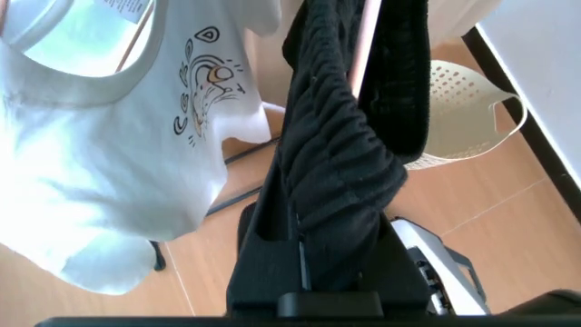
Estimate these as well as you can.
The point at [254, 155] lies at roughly 1.30 meters from the camera.
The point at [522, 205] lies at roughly 1.37 meters from the camera.
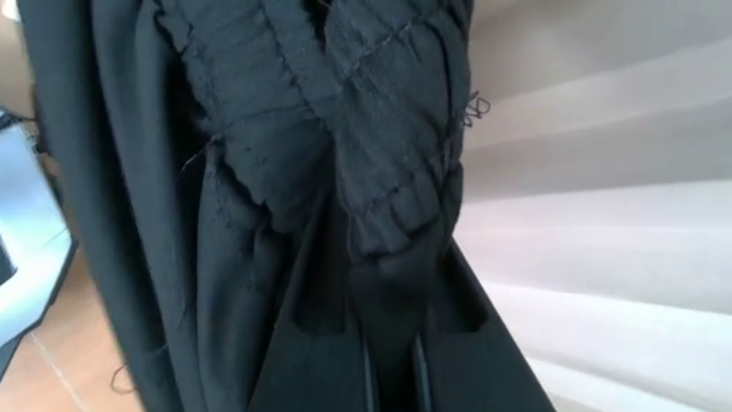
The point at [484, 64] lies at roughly 0.69 meters from the camera.
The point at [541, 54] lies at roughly 0.61 meters from the camera.
